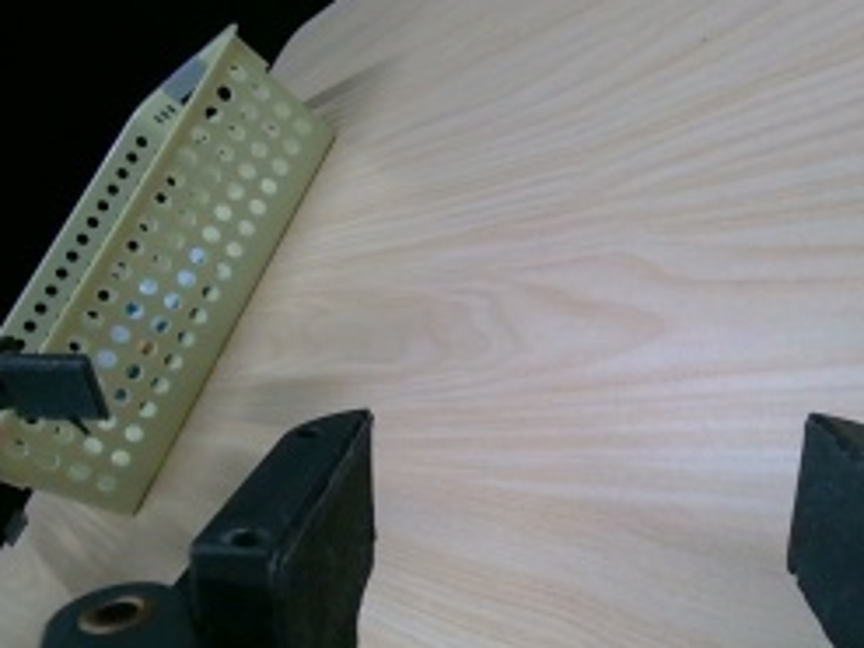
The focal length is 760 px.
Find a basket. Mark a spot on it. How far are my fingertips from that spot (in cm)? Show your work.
Where the fingertips would meet: at (569, 450), depth ~ 11.2 cm
Basket: at (141, 281), depth ~ 41.5 cm
Ahead = object depth - fingertip depth = 41.5 - 11.2 = 30.3 cm
Right of the fingertips ~ -21.0 cm
Down from the fingertips ~ -7.4 cm
Straight-line distance = sqrt(ahead**2 + right**2 + down**2) = sqrt(30.3**2 + (-21.0)**2 + (-7.4)**2) = 37.6 cm
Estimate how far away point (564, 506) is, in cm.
20.2
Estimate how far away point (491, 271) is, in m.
0.28
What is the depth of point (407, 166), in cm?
38.3
